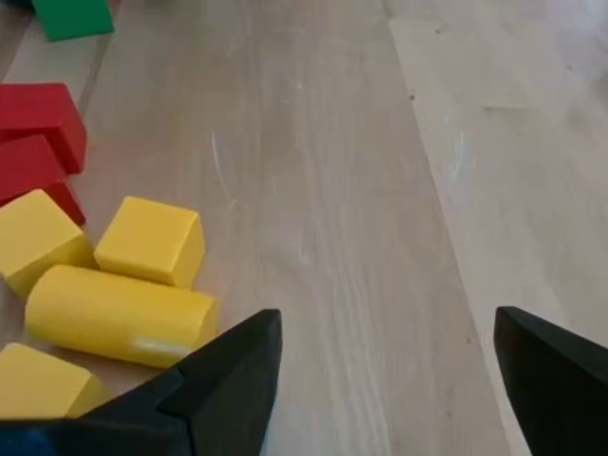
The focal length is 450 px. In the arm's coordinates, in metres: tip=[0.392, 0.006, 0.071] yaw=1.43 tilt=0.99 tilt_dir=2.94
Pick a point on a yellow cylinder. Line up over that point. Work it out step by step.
Yellow cylinder: pixel (109, 315)
Spot straight below the gripper: (353, 415)
Gap right in the picture: about -0.089 m
Gap up in the picture: about 0.023 m
Picture right, in the arm's axes = (cos(yaw), sin(yaw)) = (cos(1.43), sin(1.43)) = (0.140, 0.990)
Picture up, in the arm's axes = (-sin(yaw), cos(yaw)) = (-0.990, 0.140)
Move = gap right * picture right + gap up * picture up = -0.089 * (0.140, 0.990) + 0.023 * (-0.990, 0.140) = (-0.035, -0.085) m
Target = tip + move = (0.392, 0.006) + (-0.035, -0.085) = (0.357, -0.079) m
Length of the move = sqrt((-0.035)^2 + (-0.085)^2) = 0.092 m
Lined up already (within 0.02 m)? 0.092 >= 0.02, so no
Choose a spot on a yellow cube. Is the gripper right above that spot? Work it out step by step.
Yellow cube: pixel (151, 246)
Spot straight below the gripper: (353, 415)
Gap right in the picture: about -0.080 m
Gap up in the picture: about 0.049 m
Picture right, in the arm's axes = (cos(yaw), sin(yaw)) = (cos(1.43), sin(1.43)) = (0.140, 0.990)
Picture up, in the arm's axes = (-sin(yaw), cos(yaw)) = (-0.990, 0.140)
Move = gap right * picture right + gap up * picture up = -0.080 * (0.140, 0.990) + 0.049 * (-0.990, 0.140) = (-0.060, -0.072) m
Target = tip + move = (0.392, 0.006) + (-0.060, -0.072) = (0.332, -0.066) m
Length of the move = sqrt((-0.060)^2 + (-0.072)^2) = 0.094 m
Lined up (within 0.02 m)? 0.094 >= 0.02, so no
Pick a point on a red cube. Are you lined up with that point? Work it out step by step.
Red cube: pixel (32, 109)
Spot straight below the gripper: (353, 415)
Gap right in the picture: about -0.148 m
Gap up in the picture: about 0.115 m
Picture right, in the arm's axes = (cos(yaw), sin(yaw)) = (cos(1.43), sin(1.43)) = (0.140, 0.990)
Picture up, in the arm's axes = (-sin(yaw), cos(yaw)) = (-0.990, 0.140)
Move = gap right * picture right + gap up * picture up = -0.148 * (0.140, 0.990) + 0.115 * (-0.990, 0.140) = (-0.135, -0.130) m
Target = tip + move = (0.392, 0.006) + (-0.135, -0.130) = (0.257, -0.124) m
Length of the move = sqrt((-0.135)^2 + (-0.130)^2) = 0.187 m
Lined up (within 0.02 m)? 0.187 >= 0.02, so no
